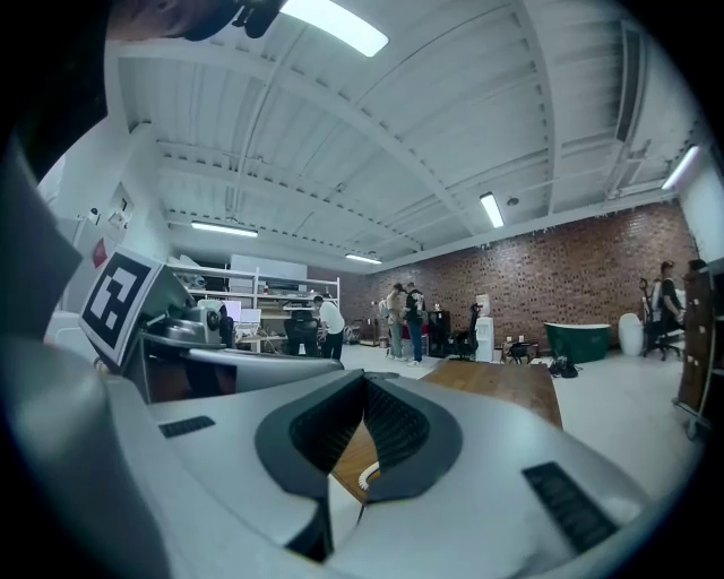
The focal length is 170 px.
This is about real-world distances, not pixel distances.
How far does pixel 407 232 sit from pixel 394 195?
1.09 m

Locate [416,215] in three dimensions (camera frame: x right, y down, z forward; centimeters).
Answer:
(96.9, -132.7, 292.3)

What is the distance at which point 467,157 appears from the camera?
1.55 metres

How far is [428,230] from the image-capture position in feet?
11.32

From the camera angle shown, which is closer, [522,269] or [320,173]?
[320,173]

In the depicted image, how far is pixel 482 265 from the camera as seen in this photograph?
308.8 cm

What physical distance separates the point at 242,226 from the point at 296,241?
1199mm

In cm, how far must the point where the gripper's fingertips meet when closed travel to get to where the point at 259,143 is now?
225.7

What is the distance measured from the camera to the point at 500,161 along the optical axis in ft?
4.87

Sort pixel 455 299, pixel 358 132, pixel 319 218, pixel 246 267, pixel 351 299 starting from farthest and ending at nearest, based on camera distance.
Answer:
pixel 351 299 → pixel 246 267 → pixel 455 299 → pixel 319 218 → pixel 358 132

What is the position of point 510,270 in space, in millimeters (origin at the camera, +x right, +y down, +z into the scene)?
(2788, -320, 2654)

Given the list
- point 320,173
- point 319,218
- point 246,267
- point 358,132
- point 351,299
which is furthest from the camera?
point 351,299

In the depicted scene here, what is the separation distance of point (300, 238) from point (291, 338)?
221.7 cm

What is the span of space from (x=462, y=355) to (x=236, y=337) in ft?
10.86

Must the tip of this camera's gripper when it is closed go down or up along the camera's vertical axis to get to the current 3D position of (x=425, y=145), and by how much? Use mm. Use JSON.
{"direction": "up", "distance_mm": 1596}

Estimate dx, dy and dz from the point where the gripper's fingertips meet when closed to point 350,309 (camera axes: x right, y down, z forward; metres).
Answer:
(-0.503, 0.744, 6.118)

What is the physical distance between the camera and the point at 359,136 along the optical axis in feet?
4.57

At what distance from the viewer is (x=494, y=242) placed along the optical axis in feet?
9.54

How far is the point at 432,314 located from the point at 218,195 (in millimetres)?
4440

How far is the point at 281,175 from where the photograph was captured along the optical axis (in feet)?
6.04

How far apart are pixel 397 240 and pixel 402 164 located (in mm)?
2075

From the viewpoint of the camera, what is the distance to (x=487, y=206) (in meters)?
1.89

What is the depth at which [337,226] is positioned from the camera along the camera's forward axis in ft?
10.81

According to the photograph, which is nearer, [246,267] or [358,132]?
[358,132]

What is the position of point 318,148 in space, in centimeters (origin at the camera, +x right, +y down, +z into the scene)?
(-49.2, -150.3, 151.4)

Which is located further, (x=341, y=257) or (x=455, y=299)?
(x=341, y=257)

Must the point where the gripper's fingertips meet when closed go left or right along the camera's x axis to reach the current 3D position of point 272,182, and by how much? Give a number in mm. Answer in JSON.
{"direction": "left", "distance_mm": 1227}
